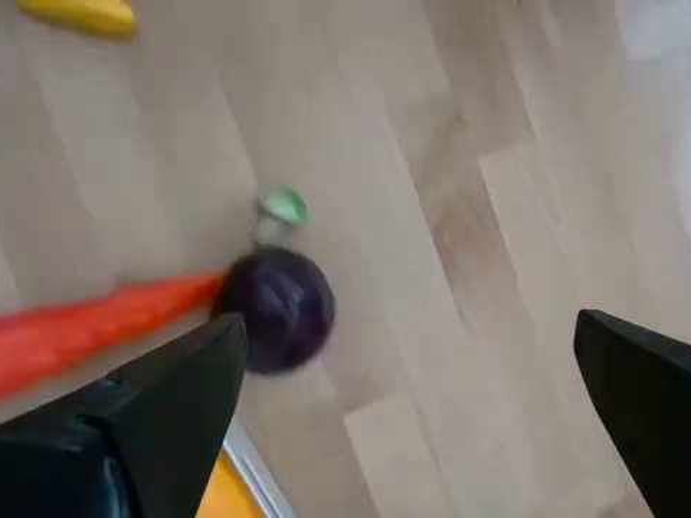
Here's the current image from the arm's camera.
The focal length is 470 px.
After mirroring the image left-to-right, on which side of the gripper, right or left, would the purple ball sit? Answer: Right.
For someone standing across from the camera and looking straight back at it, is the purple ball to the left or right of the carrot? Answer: Left.
